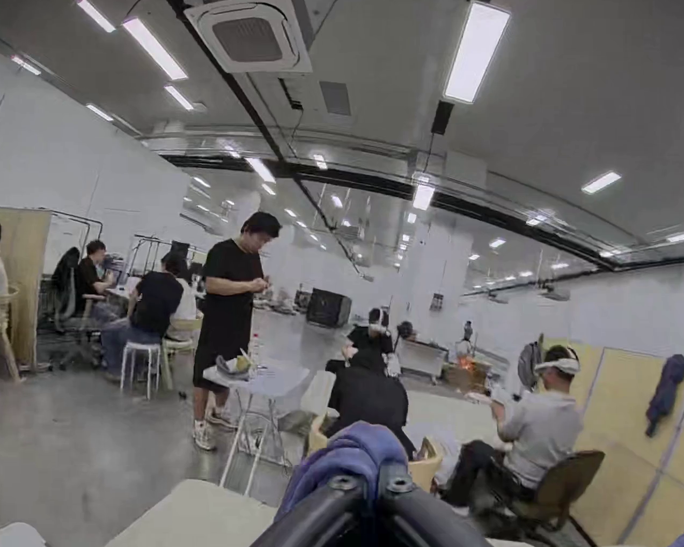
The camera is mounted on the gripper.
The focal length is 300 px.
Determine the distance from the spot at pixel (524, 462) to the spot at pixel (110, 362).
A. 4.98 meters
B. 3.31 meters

B

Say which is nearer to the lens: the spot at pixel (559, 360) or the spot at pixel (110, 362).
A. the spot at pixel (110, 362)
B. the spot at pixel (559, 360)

B

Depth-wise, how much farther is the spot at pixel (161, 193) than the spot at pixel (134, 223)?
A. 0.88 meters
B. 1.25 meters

A

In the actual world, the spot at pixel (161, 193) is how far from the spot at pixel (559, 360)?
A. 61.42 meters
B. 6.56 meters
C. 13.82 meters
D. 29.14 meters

B

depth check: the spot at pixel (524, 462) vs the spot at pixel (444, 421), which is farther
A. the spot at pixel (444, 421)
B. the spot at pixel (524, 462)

A

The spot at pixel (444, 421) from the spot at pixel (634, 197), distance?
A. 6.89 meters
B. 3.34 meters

A

